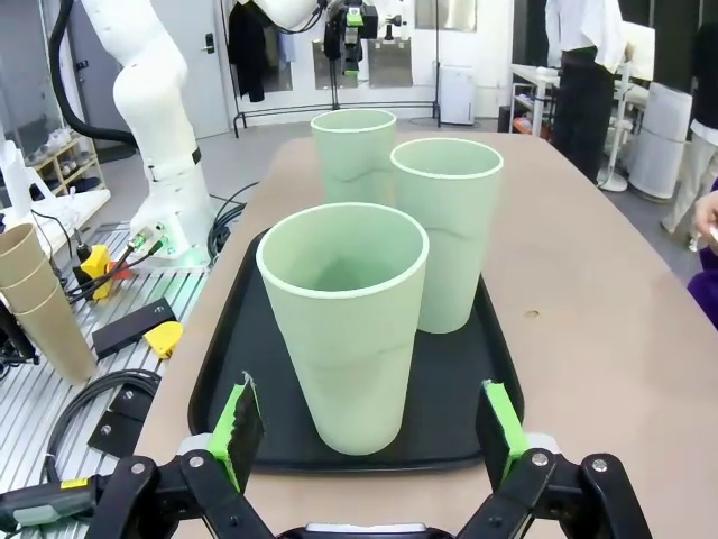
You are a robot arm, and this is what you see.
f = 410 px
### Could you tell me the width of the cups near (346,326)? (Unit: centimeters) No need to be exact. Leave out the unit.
7

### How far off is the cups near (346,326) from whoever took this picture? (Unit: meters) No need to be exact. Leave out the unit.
0.18

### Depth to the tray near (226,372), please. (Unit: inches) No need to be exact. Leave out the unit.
13

